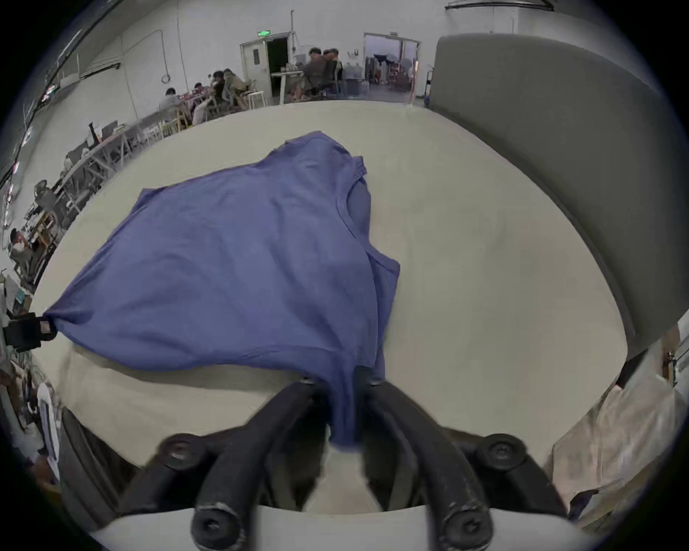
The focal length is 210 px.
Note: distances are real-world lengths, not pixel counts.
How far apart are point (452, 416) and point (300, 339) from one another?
0.464 feet

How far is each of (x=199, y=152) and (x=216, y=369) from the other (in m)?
0.666

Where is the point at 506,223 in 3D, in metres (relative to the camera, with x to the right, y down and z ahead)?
(0.268, -0.086, 0.273)

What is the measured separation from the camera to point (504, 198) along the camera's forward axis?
1.065ft

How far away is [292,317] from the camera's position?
171 mm

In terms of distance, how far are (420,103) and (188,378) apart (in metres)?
6.582

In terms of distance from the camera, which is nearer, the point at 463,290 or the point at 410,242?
the point at 463,290

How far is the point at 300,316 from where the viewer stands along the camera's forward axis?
17.2cm

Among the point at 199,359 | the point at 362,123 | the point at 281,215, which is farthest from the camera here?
the point at 362,123

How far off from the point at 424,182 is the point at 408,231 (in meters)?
0.145

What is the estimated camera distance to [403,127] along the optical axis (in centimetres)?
55.6

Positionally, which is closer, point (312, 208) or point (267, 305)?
point (267, 305)

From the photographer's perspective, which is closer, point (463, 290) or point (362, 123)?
point (463, 290)

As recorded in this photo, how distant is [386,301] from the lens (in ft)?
0.594

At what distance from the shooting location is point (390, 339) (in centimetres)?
17.2

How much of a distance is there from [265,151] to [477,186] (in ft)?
1.554

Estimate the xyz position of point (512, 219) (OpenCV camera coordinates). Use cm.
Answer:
(29.6, -9.9, 28.2)

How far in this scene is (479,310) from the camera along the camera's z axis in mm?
185

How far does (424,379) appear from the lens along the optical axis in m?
0.149

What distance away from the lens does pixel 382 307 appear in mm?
178

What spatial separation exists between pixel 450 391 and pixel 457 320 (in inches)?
2.69

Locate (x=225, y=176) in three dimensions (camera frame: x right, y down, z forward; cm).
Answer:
(-22.0, -18.4, 32.1)

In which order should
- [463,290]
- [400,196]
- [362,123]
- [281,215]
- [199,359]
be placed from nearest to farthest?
[199,359]
[463,290]
[281,215]
[400,196]
[362,123]
